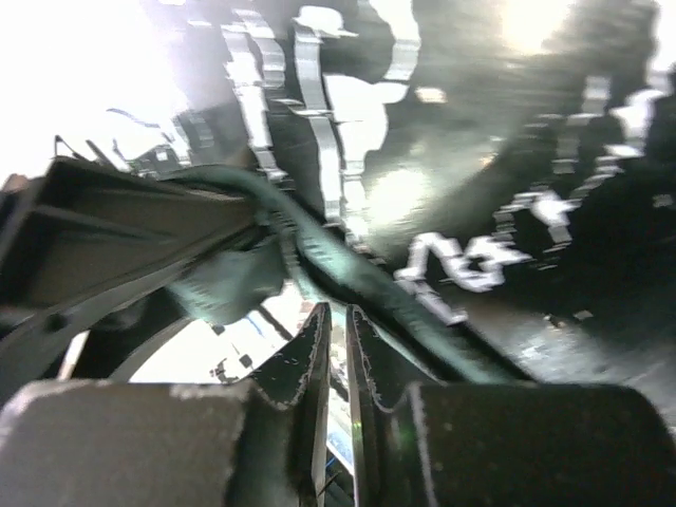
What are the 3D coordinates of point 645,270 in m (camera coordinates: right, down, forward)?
(0.045, 0.002, 0.061)

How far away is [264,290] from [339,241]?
43 mm

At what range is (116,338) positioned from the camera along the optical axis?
0.588 ft

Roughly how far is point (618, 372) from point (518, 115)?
5.4 cm

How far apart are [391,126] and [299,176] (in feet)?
0.174

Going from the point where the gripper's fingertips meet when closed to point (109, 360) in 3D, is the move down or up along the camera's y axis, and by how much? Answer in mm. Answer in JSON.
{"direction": "down", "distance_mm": 25}

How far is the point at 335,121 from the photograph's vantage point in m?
0.096

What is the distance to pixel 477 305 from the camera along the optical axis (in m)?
0.101

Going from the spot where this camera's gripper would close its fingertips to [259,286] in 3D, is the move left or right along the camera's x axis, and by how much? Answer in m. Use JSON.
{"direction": "left", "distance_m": 0.030}

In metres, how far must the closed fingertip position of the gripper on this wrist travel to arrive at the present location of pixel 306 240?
0.029

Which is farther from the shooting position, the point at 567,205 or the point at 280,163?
the point at 280,163

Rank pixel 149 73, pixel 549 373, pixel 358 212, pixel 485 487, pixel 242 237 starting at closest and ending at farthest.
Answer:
pixel 485 487 → pixel 549 373 → pixel 358 212 → pixel 242 237 → pixel 149 73

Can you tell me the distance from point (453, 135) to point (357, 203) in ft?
0.145

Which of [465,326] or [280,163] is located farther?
[280,163]

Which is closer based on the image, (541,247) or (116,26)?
(541,247)

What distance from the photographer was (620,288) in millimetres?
66

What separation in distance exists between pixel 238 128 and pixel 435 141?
8.8 centimetres

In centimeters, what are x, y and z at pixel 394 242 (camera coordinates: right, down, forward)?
(1.4, -0.4, 11.2)

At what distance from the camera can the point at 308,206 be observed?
0.458ft

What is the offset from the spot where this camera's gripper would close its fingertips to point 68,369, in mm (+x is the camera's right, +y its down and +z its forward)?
(-118, 29, 29)

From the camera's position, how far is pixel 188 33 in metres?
0.125

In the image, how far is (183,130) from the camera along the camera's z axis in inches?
7.67

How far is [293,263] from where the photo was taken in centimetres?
16.9

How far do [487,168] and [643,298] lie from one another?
32mm

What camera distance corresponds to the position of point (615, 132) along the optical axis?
0.052 metres

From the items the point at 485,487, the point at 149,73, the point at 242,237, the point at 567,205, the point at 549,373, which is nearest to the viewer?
the point at 485,487

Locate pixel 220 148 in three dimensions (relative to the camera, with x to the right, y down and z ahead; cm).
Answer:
(-5.1, -4.6, 17.2)
